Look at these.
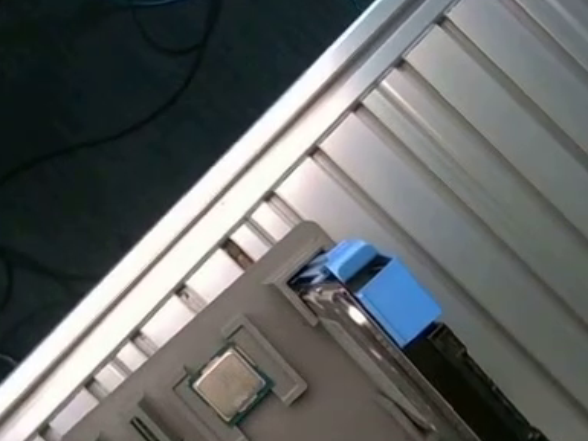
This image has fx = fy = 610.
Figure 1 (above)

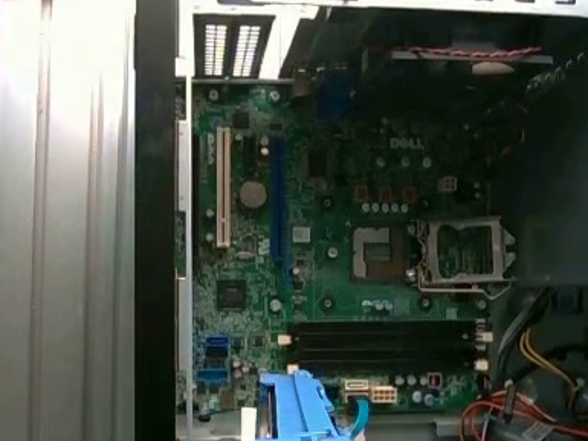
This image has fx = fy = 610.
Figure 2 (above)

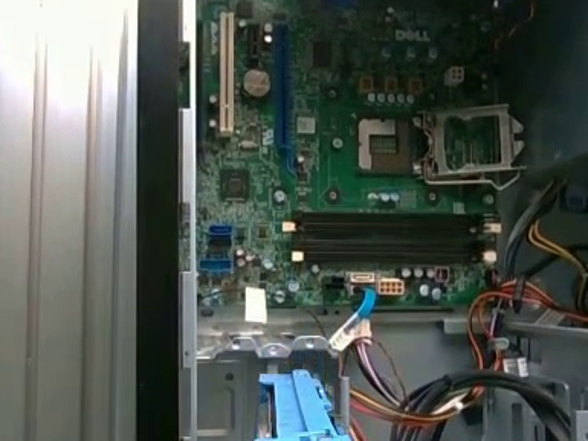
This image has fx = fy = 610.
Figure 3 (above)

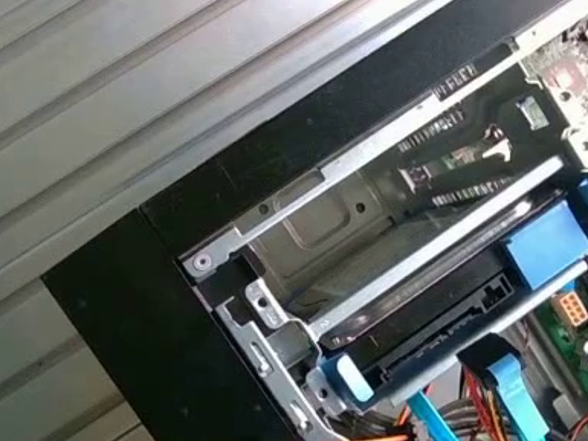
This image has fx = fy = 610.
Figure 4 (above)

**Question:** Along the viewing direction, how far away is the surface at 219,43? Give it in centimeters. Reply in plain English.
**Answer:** Depth: 36.2 cm.

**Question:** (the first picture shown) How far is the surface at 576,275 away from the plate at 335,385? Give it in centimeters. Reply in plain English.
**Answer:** Close to 17.0 cm.

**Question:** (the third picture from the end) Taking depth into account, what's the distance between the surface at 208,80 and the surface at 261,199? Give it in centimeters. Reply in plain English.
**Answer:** My estimate is 9.2 cm.

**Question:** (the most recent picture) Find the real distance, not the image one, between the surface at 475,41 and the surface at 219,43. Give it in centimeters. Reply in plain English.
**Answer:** Looks like 20.1 cm.

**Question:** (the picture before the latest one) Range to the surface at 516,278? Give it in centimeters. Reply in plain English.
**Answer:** Close to 46.9 cm.

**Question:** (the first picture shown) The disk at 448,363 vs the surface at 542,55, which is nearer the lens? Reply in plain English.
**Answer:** The disk at 448,363, by the look of it.

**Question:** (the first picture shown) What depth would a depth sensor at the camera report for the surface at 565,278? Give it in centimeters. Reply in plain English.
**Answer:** Depth: 39.1 cm.

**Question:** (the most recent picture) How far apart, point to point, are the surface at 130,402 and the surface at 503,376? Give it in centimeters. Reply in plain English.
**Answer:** 10.7 cm or so.

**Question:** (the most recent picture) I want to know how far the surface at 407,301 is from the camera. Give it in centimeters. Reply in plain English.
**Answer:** The surface at 407,301 sits about 20.8 cm away.

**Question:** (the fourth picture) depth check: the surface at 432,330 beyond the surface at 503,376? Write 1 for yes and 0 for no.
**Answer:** 1

